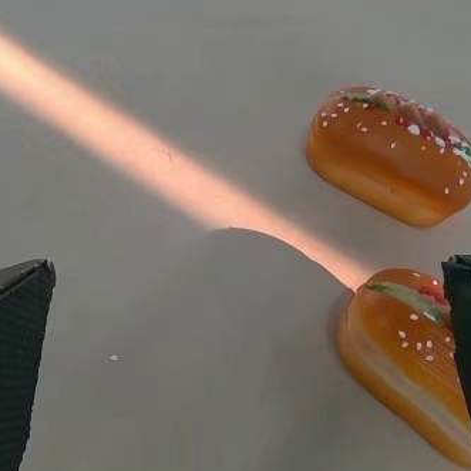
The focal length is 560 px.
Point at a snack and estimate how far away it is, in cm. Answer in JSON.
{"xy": [379, 145], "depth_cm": 23.9}
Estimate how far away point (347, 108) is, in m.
0.244
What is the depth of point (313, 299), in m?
0.214
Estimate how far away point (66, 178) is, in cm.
22.1
